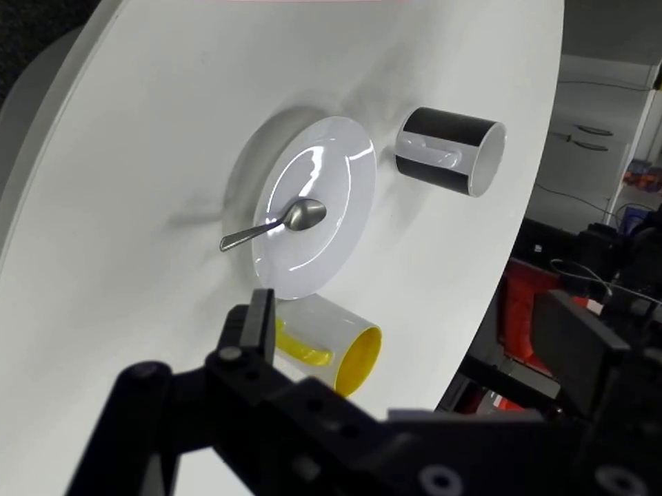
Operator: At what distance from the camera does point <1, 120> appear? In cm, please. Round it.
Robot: 84
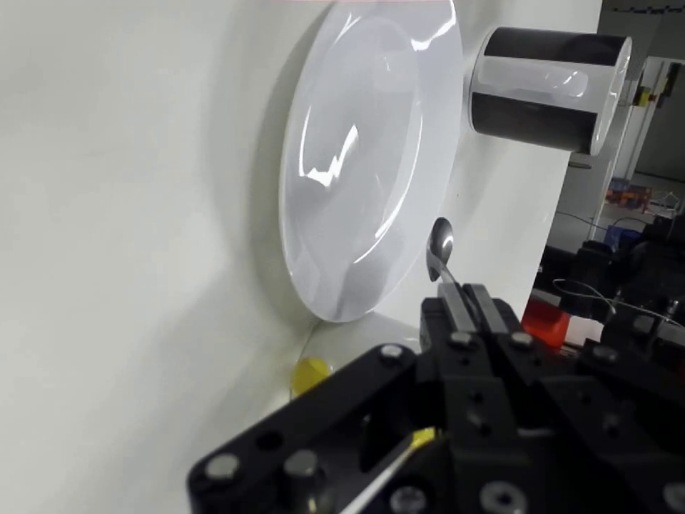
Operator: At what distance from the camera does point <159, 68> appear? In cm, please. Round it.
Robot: 15
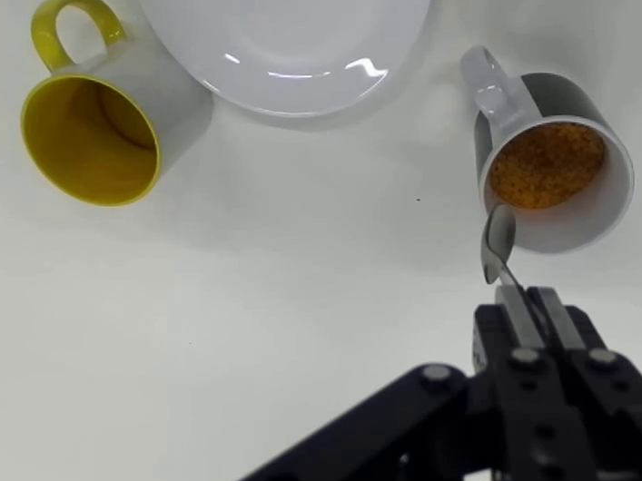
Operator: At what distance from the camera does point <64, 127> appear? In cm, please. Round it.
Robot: 43
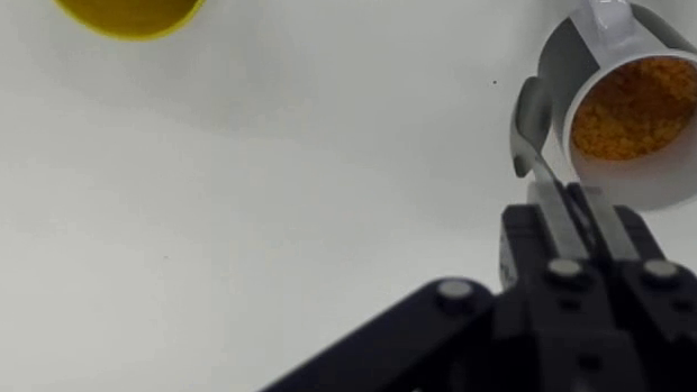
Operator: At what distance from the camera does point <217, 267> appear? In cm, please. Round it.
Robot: 55
